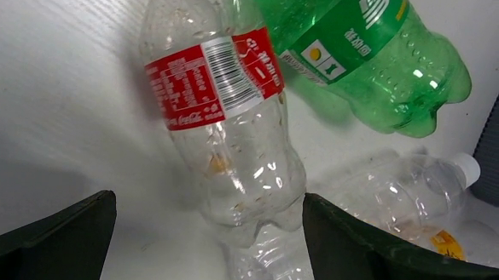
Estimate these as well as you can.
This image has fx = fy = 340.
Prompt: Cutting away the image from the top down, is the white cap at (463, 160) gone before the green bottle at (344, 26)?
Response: No

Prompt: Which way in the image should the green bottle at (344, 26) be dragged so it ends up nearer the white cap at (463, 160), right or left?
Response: Right

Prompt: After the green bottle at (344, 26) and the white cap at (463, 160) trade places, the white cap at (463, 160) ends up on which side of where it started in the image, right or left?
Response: Left

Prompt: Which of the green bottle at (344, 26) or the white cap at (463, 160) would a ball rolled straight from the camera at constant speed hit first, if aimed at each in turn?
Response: The green bottle

